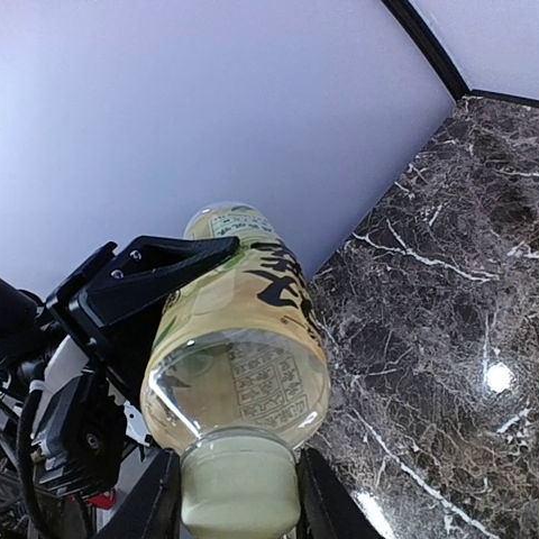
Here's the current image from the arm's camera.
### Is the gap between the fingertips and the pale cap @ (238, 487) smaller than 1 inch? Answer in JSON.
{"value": true}

